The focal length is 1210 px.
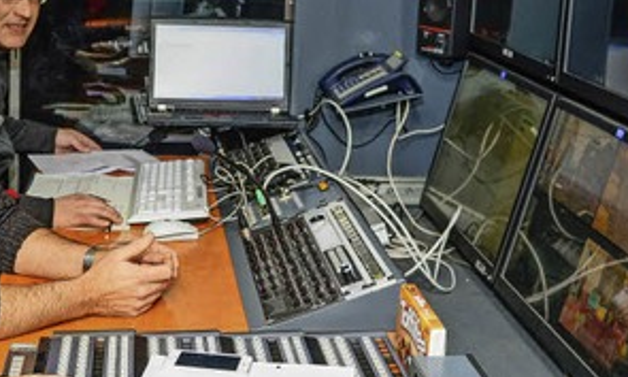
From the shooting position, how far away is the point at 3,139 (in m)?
3.41

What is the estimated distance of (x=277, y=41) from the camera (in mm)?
3422

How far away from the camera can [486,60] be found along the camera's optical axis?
3.04 meters

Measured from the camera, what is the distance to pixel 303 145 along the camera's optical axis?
3.23 meters

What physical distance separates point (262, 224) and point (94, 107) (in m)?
1.57

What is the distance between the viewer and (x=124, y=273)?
2.22m

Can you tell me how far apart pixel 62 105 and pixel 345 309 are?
2.23 m

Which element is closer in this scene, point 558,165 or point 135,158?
point 558,165

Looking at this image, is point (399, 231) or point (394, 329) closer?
point (394, 329)

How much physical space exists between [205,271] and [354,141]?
1236 mm

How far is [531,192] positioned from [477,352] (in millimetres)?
440

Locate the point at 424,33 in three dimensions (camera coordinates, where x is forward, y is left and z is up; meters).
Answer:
(3.40, -0.31, 0.44)

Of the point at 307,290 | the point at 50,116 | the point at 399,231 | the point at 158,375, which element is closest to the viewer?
the point at 158,375

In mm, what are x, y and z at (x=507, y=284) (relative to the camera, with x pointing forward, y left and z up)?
(2410, -385, -190)

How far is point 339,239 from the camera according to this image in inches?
93.1

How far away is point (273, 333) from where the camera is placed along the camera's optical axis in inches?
81.7

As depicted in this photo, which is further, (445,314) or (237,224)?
(237,224)

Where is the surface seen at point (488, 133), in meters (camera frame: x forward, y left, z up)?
(2.82, -0.41, 0.13)

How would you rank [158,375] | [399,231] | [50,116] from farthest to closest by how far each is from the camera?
[50,116]
[399,231]
[158,375]

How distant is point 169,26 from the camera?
341 centimetres

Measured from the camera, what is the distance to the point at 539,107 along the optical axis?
256 cm

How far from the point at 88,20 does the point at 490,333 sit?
2255 mm

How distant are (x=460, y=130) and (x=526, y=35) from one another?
1.12 feet
